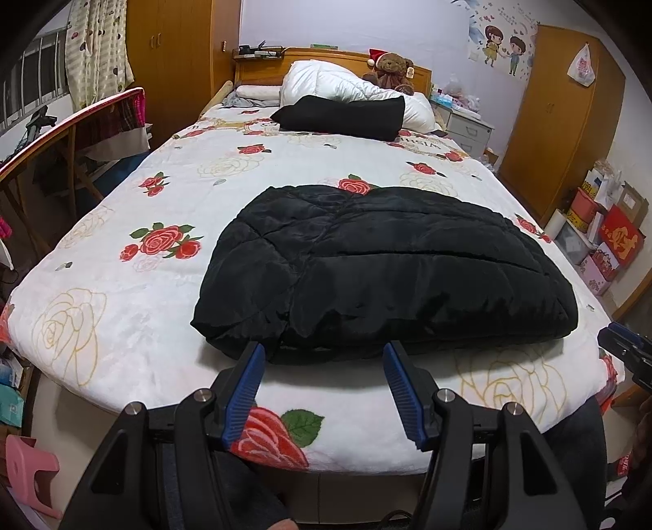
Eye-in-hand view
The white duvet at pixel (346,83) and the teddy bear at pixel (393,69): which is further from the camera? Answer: The teddy bear lies farther out.
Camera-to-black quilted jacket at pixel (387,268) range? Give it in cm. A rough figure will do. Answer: About 19 centimetres from the camera.
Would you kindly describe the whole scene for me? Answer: A large bed with a floral cover fills the middle of a bedroom, with a dark padded item and a dark pillow on it. Wooden wardrobes stand on either side, and a stuffed bear sits by the headboard. Boxes are stacked on the right, and two black grippers with blue pads reach in from the bottom.
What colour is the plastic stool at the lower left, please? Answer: Pink.
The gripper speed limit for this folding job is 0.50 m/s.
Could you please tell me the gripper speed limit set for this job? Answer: The gripper speed limit is 0.50 m/s.
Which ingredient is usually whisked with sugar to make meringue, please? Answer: Egg whites.
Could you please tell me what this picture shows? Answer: It shows a bedroom with a folded black padded item lying on a large floral bed, seen from above a pair of grippers.
